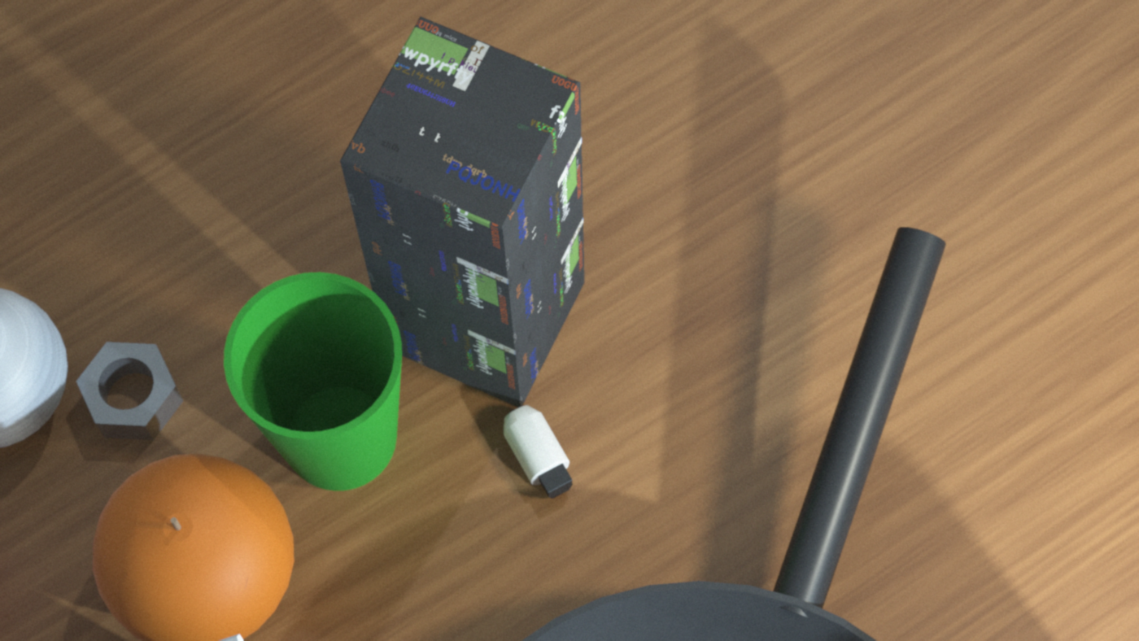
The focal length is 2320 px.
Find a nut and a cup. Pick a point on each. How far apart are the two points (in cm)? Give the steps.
Nut: at (115, 368), depth ≈ 104.0 cm
Cup: at (320, 376), depth ≈ 103.1 cm
Difference across the image ≈ 9.3 cm
Depth difference = 104.0 - 103.1 = 0.9 cm
Straight-line distance = √(difference across the image² + depth difference²) = √(9.3² + 0.9²) = 9.3 cm
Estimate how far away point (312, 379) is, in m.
1.03
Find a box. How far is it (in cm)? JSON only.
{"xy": [471, 207], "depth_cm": 85.9}
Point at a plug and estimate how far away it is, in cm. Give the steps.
Location: (538, 451)
Edge pixels: (514, 410), (562, 493)
Apparent span = √((562 - 514)² + (493 - 410)²) = 96 px
Real span ≈ 4.3 cm
Distance from the camera = focal length · real span / apparent span = 2320 · 4.3 / 96 = 103.9 cm
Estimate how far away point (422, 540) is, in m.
1.02
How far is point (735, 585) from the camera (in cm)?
96.5
